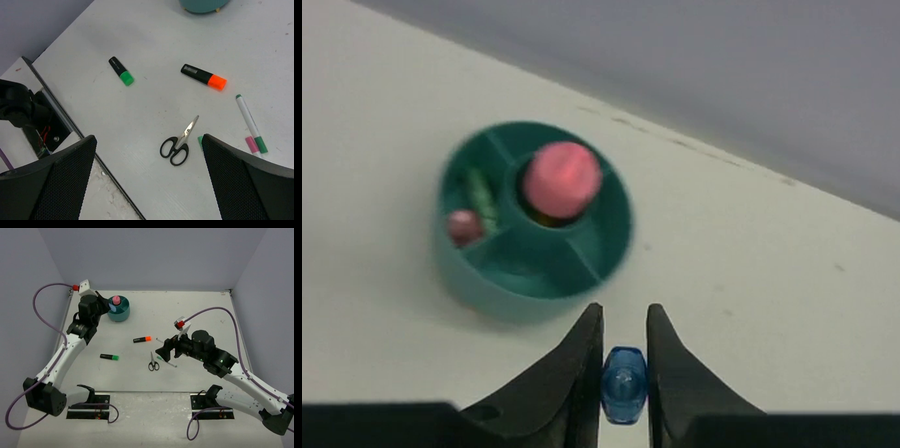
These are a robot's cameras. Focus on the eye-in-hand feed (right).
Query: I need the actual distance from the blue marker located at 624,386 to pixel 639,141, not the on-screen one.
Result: Around 476 millimetres.
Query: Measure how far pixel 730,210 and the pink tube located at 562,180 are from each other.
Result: Around 298 millimetres.
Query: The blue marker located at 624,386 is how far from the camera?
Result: Around 118 millimetres.
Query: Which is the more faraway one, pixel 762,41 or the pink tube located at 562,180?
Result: Pixel 762,41.
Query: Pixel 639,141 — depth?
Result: Around 575 millimetres.
